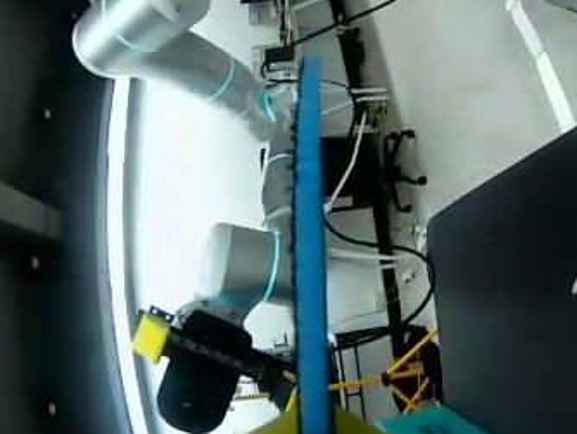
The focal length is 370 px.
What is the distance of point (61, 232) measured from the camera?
9.502 ft

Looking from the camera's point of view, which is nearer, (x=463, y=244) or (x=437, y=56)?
(x=463, y=244)

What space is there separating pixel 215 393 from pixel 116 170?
3331 mm

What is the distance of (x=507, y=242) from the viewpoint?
1.450 ft

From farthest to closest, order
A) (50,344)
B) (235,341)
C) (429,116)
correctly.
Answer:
(50,344) → (429,116) → (235,341)

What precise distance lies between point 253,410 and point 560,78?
313.7 cm

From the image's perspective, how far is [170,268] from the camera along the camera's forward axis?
10.579 feet

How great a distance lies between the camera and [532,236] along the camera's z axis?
38.2cm

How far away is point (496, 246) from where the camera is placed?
0.469 m

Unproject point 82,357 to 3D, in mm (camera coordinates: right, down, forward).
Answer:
(-1963, 1211, 2823)

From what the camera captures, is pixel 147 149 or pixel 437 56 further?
pixel 147 149

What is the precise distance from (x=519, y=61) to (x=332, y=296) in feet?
8.206

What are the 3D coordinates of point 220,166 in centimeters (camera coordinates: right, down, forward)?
(-65.0, -49.0, 343.7)

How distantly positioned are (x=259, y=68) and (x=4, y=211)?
2.578 meters

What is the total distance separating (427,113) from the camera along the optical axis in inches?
88.78

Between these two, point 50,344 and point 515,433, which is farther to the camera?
point 50,344

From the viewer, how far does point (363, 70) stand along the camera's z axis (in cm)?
352.3

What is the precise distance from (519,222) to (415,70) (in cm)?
226.9

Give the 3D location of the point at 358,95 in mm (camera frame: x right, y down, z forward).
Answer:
(624, -1137, 3210)

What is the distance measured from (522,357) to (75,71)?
4.649 metres

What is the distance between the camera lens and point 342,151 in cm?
262.1

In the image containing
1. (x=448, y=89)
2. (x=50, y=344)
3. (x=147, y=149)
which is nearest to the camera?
(x=448, y=89)

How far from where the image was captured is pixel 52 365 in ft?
8.744
